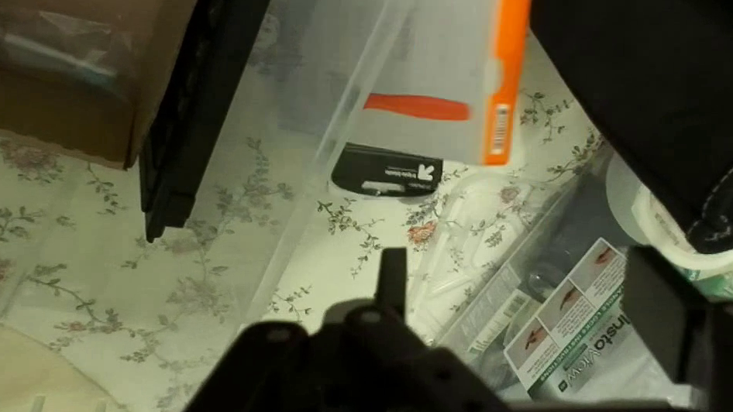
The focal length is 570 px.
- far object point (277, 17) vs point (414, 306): point (414, 306)
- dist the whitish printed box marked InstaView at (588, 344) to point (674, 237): 149 millimeters
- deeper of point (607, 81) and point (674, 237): point (674, 237)
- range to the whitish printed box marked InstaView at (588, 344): 492 millimeters
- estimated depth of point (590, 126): 582 millimeters
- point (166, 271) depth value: 558 millimeters
